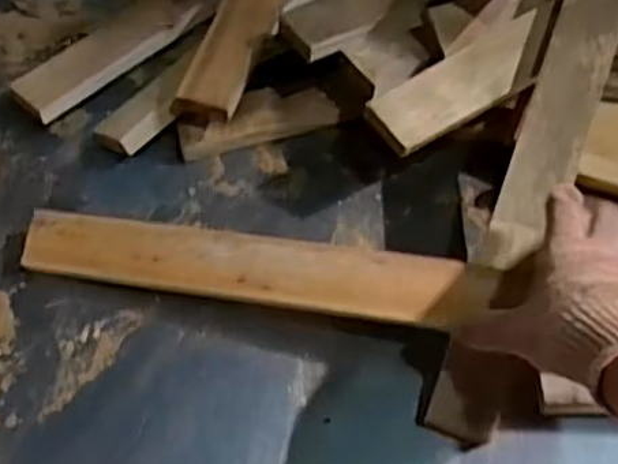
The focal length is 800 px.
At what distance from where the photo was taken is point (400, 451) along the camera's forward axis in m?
0.581

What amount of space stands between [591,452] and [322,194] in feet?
1.020

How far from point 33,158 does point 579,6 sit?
49.0 centimetres

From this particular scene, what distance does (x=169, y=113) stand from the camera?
2.415ft

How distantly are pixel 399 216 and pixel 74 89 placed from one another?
1.056 ft

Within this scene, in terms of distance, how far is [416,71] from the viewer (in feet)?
2.333

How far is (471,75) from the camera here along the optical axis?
692mm

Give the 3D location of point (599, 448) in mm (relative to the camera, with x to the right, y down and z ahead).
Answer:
(215, 163, 599)

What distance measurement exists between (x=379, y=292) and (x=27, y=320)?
288mm

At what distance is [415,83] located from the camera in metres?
0.699

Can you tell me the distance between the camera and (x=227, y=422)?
589 millimetres

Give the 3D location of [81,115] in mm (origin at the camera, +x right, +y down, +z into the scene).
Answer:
(-221, -110, 774)

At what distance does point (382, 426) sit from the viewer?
593 millimetres

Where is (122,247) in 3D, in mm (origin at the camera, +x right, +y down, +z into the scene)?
(-154, 14, 648)

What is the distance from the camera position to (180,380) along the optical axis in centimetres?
60.9

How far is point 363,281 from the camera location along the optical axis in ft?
1.975

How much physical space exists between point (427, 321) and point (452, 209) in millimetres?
163
